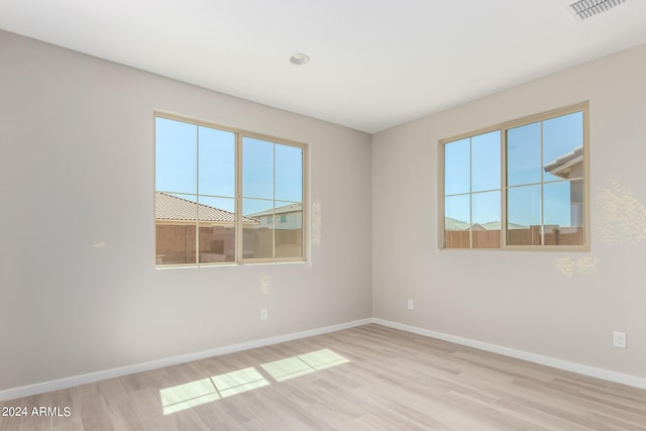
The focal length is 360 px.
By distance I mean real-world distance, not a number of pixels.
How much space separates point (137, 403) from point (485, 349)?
3255 millimetres

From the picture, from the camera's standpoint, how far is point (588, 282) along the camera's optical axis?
122 inches

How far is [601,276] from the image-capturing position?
304 cm

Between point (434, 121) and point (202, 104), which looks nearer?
point (202, 104)

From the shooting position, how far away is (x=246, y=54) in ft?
9.93

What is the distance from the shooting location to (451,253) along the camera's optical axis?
420 cm

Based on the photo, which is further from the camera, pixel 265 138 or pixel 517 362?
pixel 265 138

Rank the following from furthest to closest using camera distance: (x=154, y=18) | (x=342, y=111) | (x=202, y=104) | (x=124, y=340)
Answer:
(x=342, y=111), (x=202, y=104), (x=124, y=340), (x=154, y=18)

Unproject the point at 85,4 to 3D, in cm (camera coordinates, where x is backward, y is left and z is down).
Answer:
(-239, 158, -140)

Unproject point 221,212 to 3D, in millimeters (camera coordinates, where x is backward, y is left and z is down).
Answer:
(-3832, 1078, -32)

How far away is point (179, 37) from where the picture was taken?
2783 mm

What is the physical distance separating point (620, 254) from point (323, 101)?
312 cm

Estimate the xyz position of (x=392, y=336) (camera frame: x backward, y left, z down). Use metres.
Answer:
(-4.36, -0.83, 1.46)

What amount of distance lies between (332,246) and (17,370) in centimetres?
326

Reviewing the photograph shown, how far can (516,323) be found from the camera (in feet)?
11.7

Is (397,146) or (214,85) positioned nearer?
(214,85)

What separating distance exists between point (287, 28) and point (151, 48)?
1.16 m

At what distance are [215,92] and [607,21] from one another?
3365 millimetres

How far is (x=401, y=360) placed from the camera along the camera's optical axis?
11.4 ft

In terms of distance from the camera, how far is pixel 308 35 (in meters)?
2.76

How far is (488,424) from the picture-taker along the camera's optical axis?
2.27 metres

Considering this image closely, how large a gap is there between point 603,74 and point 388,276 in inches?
124

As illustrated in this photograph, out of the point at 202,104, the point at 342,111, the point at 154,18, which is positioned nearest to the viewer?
the point at 154,18
